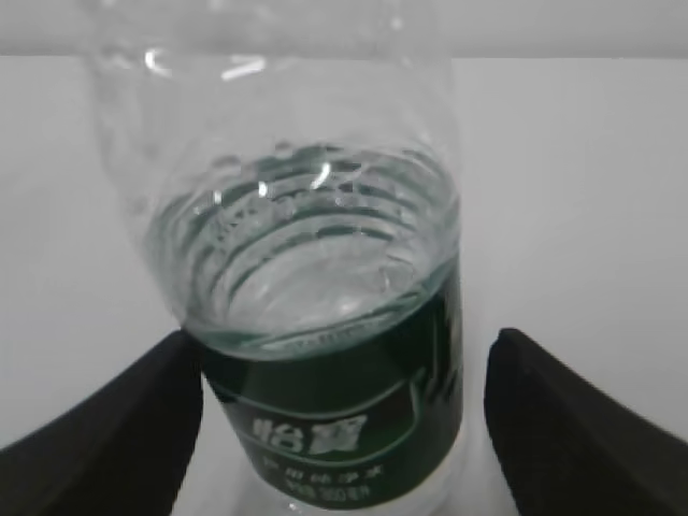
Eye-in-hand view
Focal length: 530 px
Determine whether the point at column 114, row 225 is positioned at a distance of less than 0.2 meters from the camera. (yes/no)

No.

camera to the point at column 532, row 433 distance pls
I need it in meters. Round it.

0.10

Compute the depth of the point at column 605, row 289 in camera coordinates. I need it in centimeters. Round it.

19

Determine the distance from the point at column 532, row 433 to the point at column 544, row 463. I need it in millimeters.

6

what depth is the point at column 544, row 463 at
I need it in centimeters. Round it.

9

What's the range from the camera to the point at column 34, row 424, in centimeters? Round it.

18

